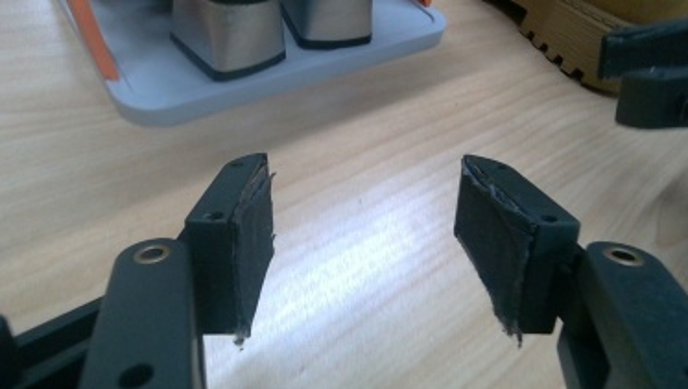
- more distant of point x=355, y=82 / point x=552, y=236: Point x=355, y=82.
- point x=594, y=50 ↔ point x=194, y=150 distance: 286 mm.
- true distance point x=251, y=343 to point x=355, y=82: 173 mm.
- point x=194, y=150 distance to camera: 200 mm.
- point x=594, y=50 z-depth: 291 mm.
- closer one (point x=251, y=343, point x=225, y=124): Point x=251, y=343.
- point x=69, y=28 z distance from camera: 236 mm.
